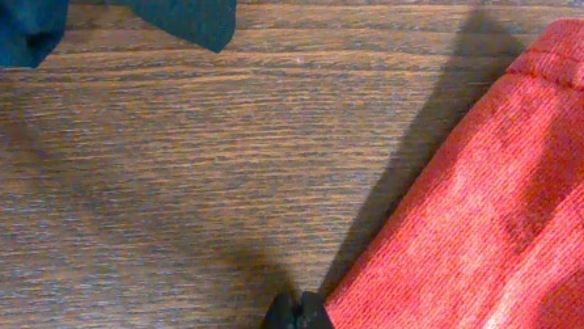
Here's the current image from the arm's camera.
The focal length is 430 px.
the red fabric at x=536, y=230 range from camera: 9.7 centimetres
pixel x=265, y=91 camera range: 10.7 centimetres
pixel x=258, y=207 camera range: 10.4 centimetres
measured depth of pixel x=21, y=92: 10.4 centimetres
